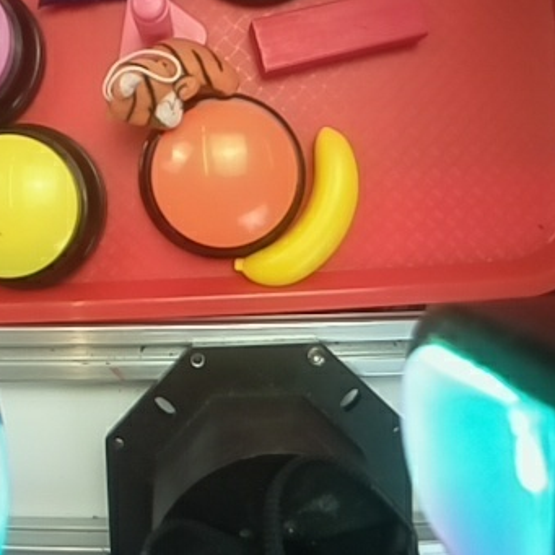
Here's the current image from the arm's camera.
Q1. Is the orange button wider than 4 centimeters across? Answer yes or no.
A1. yes

Q2. For reaching the tiger, does the orange button go up or down in the picture?
A2. up

